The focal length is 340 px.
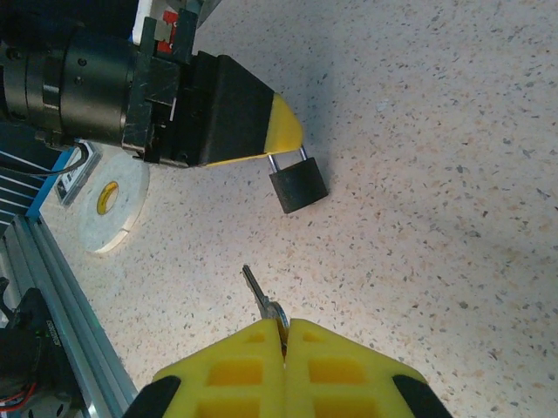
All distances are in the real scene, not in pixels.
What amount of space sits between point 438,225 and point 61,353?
1.245 feet

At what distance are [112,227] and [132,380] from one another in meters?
0.158

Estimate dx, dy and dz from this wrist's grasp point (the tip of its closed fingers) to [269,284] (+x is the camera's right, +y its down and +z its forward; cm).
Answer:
(-0.9, 1.5, 14.3)

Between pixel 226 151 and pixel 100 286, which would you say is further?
pixel 100 286

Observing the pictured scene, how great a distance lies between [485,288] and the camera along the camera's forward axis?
0.540 feet

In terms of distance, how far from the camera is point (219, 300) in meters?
0.257

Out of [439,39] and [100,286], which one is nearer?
[439,39]

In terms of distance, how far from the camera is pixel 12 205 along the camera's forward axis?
0.565 m

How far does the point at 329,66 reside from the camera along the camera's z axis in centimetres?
27.6

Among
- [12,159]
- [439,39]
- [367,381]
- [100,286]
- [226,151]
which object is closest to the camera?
[367,381]

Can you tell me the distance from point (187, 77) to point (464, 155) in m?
0.157

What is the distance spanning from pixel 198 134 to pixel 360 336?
14.2 centimetres

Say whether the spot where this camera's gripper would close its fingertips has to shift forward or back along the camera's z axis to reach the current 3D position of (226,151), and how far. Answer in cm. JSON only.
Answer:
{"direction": "forward", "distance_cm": 9.1}

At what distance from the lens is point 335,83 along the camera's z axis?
0.266 m

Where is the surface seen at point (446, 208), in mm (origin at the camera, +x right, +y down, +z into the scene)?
(92, -2, 187)

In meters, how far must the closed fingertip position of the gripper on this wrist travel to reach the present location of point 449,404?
0.114

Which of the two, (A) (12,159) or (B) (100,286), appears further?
(A) (12,159)

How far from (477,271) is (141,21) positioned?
0.677ft

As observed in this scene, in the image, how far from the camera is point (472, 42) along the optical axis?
21.2cm

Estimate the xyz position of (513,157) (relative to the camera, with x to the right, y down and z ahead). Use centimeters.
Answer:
(12.2, -2.9, 17.7)

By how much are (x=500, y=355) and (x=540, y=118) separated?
12.1cm

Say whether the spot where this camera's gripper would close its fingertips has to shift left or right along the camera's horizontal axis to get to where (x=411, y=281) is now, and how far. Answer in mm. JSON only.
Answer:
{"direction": "right", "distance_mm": 70}

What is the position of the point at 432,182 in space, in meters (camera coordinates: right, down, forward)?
(0.088, -0.017, 0.197)

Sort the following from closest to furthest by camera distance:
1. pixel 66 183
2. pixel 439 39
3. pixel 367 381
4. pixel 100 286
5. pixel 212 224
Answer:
pixel 367 381 → pixel 439 39 → pixel 212 224 → pixel 100 286 → pixel 66 183

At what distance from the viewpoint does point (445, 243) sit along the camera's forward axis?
18.2 centimetres

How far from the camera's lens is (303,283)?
0.221 metres

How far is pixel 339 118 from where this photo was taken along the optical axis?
251mm
